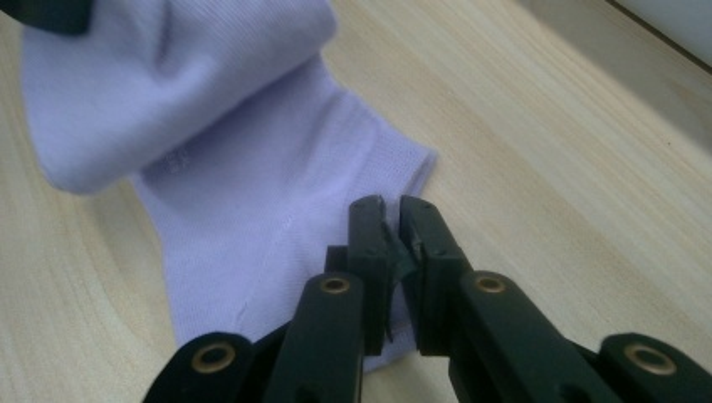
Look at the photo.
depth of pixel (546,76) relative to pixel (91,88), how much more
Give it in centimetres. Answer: 5.4
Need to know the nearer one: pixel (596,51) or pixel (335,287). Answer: pixel (335,287)
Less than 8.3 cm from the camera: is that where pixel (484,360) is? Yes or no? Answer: yes
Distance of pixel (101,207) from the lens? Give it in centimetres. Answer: 13.0
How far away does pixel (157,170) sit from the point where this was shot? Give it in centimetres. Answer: 13.2
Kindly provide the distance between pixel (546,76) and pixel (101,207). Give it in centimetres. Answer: 17.6
